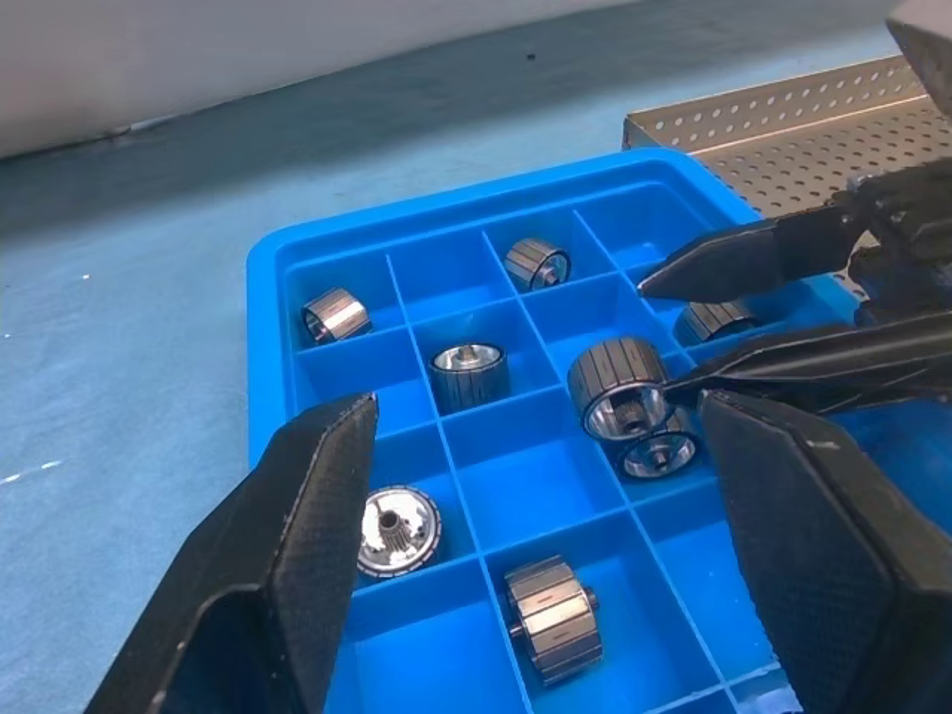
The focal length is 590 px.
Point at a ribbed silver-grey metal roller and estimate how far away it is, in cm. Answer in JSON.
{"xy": [616, 378], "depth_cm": 20.1}
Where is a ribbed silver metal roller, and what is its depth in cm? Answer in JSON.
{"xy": [554, 609], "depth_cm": 17.1}
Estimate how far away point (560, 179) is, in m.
0.30
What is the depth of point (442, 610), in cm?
19.9
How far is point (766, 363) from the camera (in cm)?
16.2
